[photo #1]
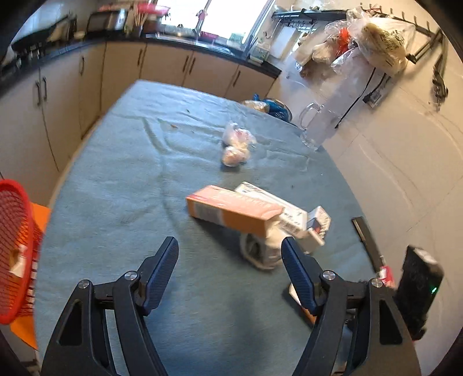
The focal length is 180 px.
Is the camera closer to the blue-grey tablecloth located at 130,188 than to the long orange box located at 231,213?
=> No
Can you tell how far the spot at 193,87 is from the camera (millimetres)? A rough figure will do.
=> Roughly 1217 millimeters
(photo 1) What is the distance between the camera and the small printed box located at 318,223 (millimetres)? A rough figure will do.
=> Roughly 257 millimeters
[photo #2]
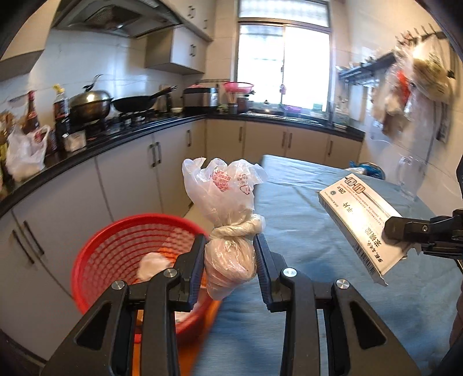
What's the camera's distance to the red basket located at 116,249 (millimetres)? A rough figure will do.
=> Roughly 246 millimeters
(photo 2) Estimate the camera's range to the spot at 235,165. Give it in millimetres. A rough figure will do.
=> Roughly 127 millimeters
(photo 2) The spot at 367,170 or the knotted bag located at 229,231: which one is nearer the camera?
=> The knotted bag located at 229,231
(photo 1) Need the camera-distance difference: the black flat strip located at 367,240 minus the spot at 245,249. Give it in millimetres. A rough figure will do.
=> Roughly 148 millimeters
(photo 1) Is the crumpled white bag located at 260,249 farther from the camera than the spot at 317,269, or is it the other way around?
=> The crumpled white bag located at 260,249
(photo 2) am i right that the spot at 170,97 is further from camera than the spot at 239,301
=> Yes
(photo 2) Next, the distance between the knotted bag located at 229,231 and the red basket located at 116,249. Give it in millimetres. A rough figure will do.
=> Roughly 244 millimeters
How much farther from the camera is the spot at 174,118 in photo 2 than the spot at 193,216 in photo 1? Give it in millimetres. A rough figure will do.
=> 892 millimeters
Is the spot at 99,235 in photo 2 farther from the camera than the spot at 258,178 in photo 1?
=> No
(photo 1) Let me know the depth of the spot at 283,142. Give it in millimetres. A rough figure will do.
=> Roughly 475 millimeters
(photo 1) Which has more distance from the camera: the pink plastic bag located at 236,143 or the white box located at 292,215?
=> The pink plastic bag
